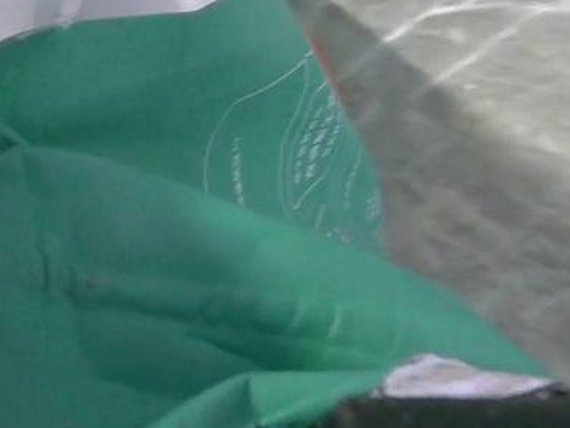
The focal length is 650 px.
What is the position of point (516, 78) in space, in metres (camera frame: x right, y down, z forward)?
(0.093, -0.056, 0.283)

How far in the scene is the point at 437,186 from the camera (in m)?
0.303

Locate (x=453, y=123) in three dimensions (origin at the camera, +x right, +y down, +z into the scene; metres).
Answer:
(0.072, -0.039, 0.298)

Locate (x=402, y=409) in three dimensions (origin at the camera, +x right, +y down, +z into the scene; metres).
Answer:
(0.006, 0.010, 0.035)

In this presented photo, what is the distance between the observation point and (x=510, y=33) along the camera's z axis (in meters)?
0.284

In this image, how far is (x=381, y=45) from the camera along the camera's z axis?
1.038 feet

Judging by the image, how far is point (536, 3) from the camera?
27.8 centimetres

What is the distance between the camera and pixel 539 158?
27.9 centimetres

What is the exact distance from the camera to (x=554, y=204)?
276 millimetres

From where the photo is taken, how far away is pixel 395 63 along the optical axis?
31.3 cm

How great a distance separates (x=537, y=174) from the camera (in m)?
0.279

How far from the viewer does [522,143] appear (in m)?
0.282
